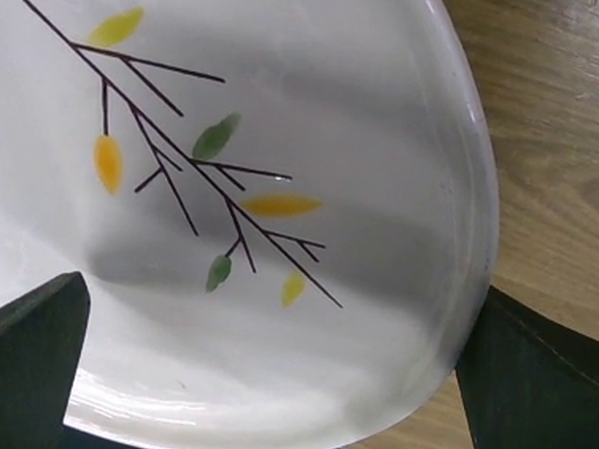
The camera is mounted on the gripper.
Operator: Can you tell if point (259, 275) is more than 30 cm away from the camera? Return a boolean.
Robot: false
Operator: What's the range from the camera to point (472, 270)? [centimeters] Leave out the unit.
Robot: 13.1
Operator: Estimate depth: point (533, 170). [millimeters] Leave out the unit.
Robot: 168
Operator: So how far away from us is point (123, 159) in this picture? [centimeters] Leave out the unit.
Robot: 13.9
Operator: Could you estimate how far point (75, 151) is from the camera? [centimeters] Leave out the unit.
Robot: 14.1
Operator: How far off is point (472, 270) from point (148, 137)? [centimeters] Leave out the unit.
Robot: 7.4
